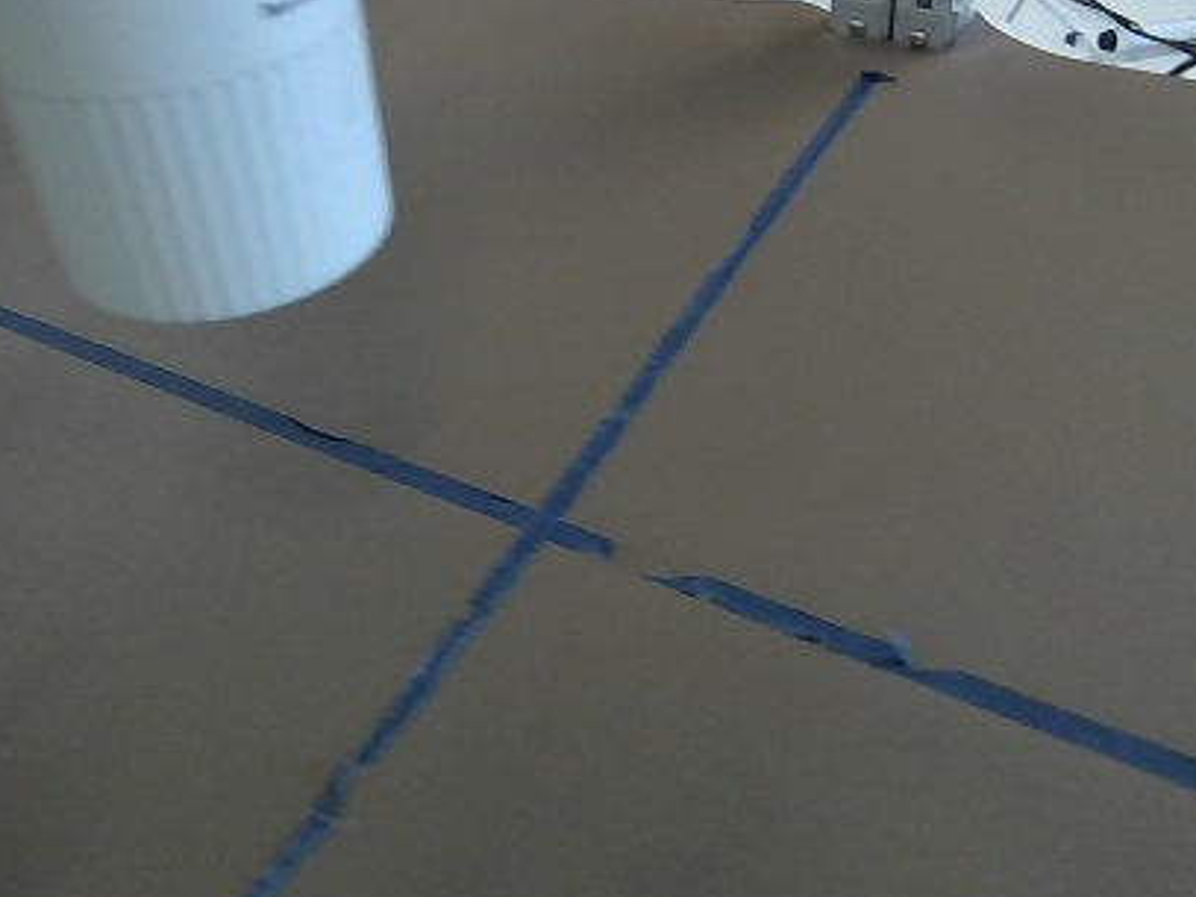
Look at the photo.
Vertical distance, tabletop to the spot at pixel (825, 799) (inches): 0.0
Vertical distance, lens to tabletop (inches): 13.4
